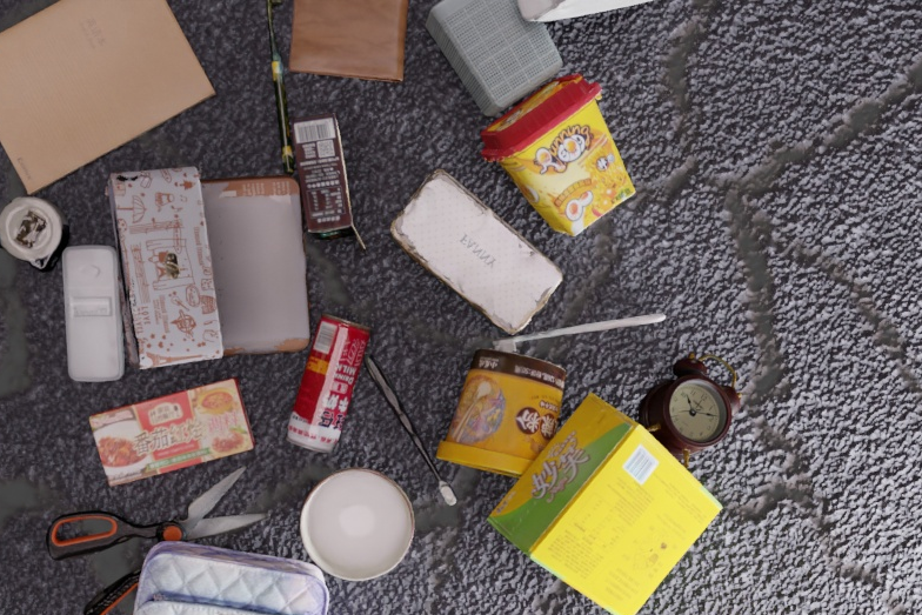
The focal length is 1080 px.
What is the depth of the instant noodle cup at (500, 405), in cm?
106.6
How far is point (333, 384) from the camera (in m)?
1.056
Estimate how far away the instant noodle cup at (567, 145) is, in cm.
104.6
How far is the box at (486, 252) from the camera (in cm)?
107.4
